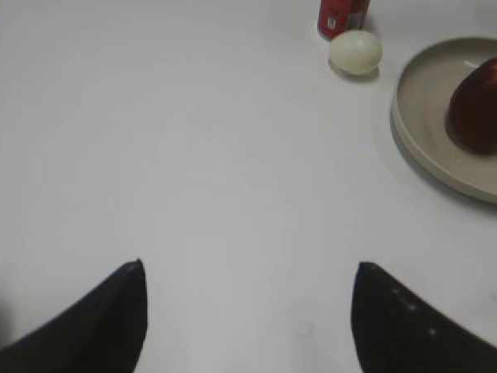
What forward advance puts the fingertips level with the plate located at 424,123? Counting only the direction the gripper points, the plate located at 424,123 is ahead of the jaw tips by 32.9 cm.
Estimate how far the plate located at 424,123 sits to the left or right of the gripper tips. To line the gripper up with the plate located at 424,123, it needs to move 19.1 cm to the right.
